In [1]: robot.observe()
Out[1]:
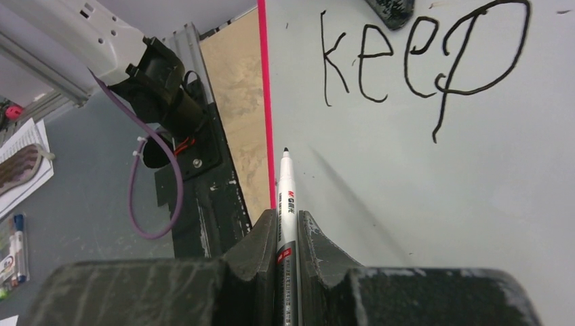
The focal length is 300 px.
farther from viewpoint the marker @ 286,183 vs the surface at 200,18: The surface at 200,18.
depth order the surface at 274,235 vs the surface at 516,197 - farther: The surface at 516,197.
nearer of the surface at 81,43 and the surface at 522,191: The surface at 522,191.
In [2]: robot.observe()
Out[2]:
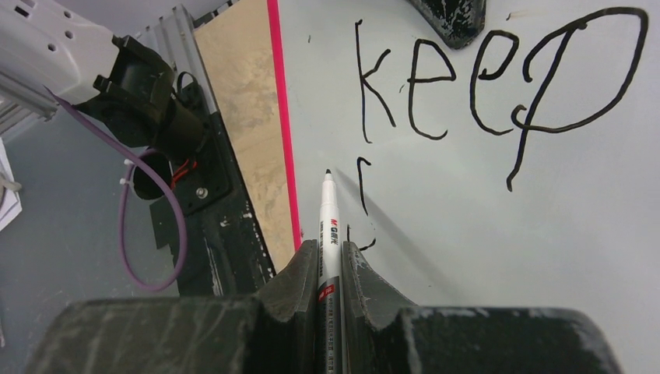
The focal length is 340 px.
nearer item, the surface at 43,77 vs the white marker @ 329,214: The white marker @ 329,214.
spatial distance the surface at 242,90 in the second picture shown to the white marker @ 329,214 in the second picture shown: 0.365 m.
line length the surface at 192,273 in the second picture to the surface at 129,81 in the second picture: 0.205 m.
